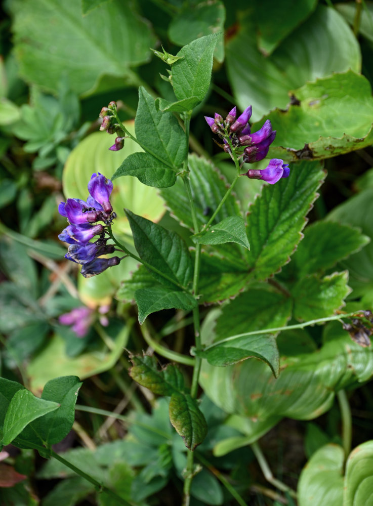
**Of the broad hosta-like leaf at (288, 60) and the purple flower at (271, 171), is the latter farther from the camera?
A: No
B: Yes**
A

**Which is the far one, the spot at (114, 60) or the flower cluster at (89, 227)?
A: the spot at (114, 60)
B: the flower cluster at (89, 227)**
A

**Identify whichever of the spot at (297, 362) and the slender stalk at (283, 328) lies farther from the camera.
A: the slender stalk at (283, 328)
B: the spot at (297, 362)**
B

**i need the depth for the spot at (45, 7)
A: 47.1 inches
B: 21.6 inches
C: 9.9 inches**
B

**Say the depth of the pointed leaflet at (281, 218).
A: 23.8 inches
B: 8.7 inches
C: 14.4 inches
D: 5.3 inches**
C

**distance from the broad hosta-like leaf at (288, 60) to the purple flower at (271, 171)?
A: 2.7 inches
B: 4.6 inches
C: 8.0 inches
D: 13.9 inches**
C

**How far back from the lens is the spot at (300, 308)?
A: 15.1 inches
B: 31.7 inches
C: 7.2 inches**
A

